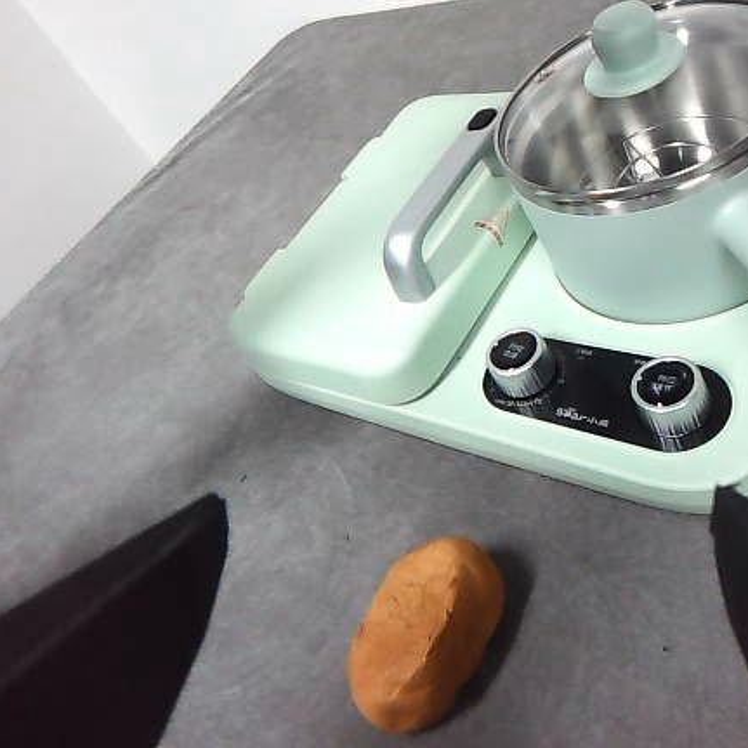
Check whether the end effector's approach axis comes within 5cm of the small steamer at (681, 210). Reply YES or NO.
NO
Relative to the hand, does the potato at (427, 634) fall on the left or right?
left
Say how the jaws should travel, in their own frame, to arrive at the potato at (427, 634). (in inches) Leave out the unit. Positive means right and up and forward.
(-0.8, -7.4, 7.1)
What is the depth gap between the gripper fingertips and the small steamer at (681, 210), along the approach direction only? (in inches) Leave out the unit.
9.6
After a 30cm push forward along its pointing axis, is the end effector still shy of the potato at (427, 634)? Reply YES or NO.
NO
